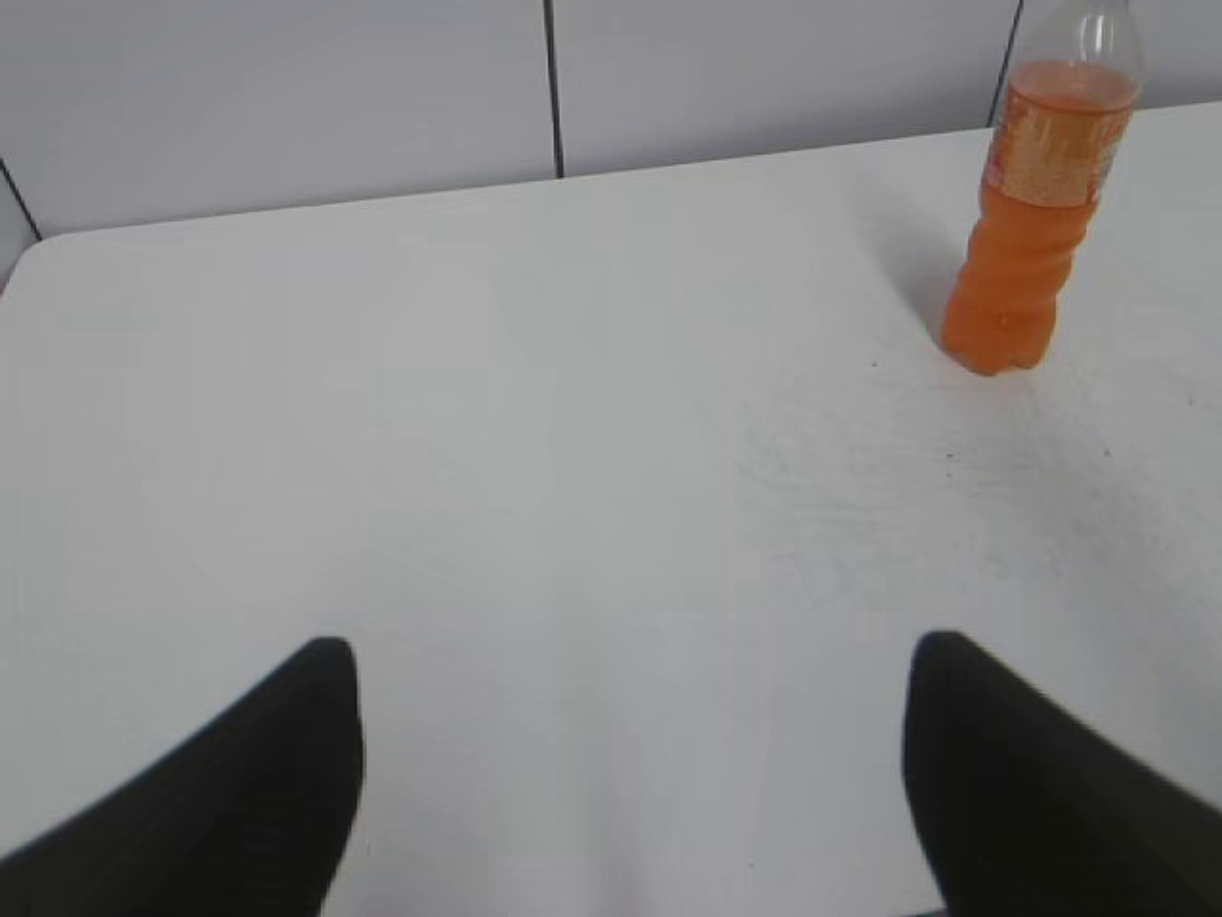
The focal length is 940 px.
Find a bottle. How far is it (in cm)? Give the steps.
Pixel: (1032, 209)
Edges: (986, 165), (1098, 202)
Size in pixels = sqrt((1098 - 986)**2 + (202 - 165)**2) = 118 px
Real size ~ 5.7 cm
Distance = focal length * real size / size in pixels = 940 * 5.7 / 118 = 45.4 cm
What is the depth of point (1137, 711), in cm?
38.9
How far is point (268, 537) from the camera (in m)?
0.472
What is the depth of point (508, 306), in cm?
60.7
